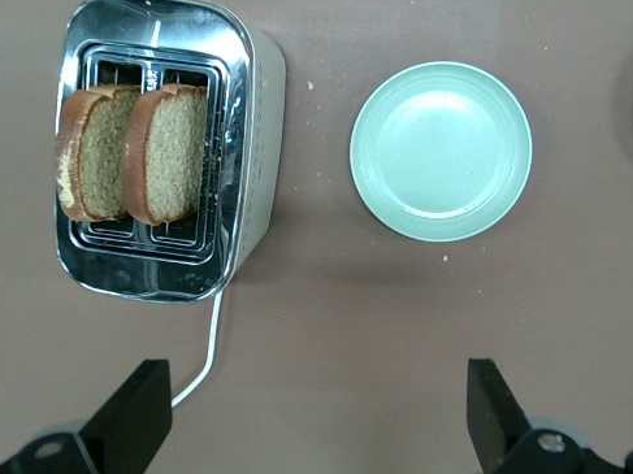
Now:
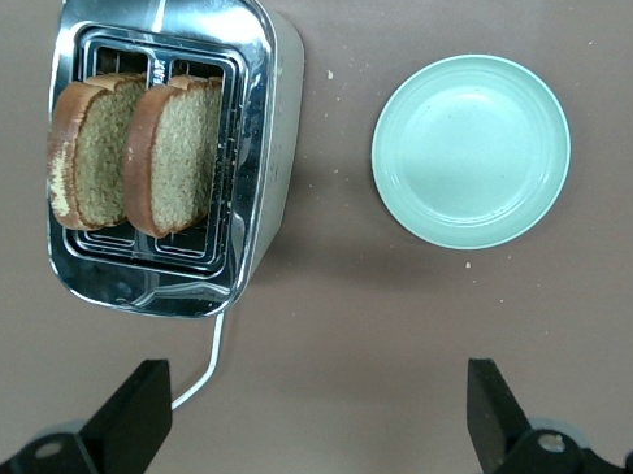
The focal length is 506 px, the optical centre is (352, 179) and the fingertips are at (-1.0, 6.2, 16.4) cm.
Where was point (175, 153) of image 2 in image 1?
[167, 150]
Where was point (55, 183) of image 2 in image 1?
[62, 178]
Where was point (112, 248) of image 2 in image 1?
[112, 239]
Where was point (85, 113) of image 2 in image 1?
[87, 116]
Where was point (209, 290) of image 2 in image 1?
[200, 275]
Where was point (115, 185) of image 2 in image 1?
[114, 182]
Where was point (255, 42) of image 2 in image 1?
[235, 52]
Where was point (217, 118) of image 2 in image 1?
[204, 121]
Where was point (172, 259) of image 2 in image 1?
[166, 247]
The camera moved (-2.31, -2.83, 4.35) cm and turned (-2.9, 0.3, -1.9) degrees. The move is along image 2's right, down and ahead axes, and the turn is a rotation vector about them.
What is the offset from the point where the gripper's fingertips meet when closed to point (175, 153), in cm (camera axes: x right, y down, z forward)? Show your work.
Same point in image 1: (167, 150)
Lens distortion: small
Corrected for the turn = (167, 150) rotated by (2.9, -0.3, 1.9) degrees = (165, 118)
Disparity in y = 118 − 153 = -35 px
Pixels from centre = 118 − 179 = -61 px
Depth = (focal length × move down − pixels from centre × move ahead) / disparity = (506 × (-2.83) − (-61) × 4.35) / (-35) = (-1431.98 − (-265.35)) / (-35) = -1166.63 / (-35) = 33.3 cm
Right of the camera = (x − centre x) × depth / focal length = (175 − 352) × 33.3 / 506 = -11.6 cm
Down from the camera = (y − centre y) × depth / focal length = (153 − 179) × 33.3 / 506 = -1.7 cm
From the fingertips = (right, down, depth) − fingertips = (-11.6, -1.7, 33.3) − (-1.0, 6.2, 16.4) = (-10.6, -7.9, 16.9) cm
Would closing now pinch that exact spot? no
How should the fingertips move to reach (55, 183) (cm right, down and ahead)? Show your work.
Same point in image 1: (62, 178)
Lens distortion: small
Corrected for the turn = (62, 178) rotated by (2.9, -0.3, 1.9) degrees = (59, 143)
Disparity in y = 143 − 183 = -40 px
Pixels from centre = 143 − 179 = -36 px
Depth = (focal length × move down − pixels from centre × move ahead) / disparity = (506 × (-2.83) − (-36) × 4.35) / (-40) = (-1431.98 − (-156.6)) / (-40) = -1275.38 / (-40) = 31.9 cm
Right of the camera ≈ -19.0 cm
Down from the camera ≈ 0.3 cm
From the fingertips = (right, down, depth) − fingertips = (-19.0, 0.3, 31.9) − (-1.0, 6.2, 16.4) = (-18.0, -5.9, 15.5) cm
Would closing now pinch that exact spot? no
